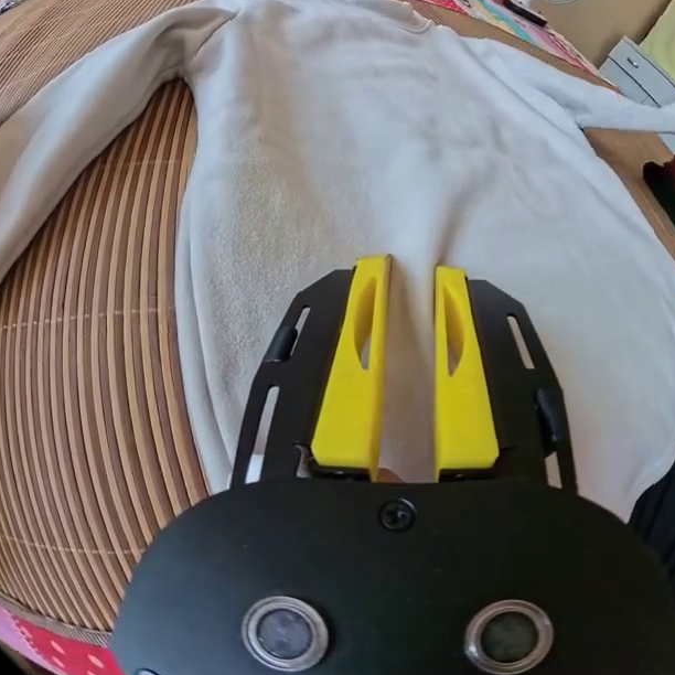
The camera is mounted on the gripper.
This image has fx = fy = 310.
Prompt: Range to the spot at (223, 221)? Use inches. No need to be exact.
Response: 5

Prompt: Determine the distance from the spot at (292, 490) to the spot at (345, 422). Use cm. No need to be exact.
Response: 2

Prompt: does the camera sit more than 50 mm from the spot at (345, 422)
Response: yes

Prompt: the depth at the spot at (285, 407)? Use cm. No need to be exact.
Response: 8

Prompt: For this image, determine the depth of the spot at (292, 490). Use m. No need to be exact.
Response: 0.06

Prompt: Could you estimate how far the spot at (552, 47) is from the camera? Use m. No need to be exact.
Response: 0.54

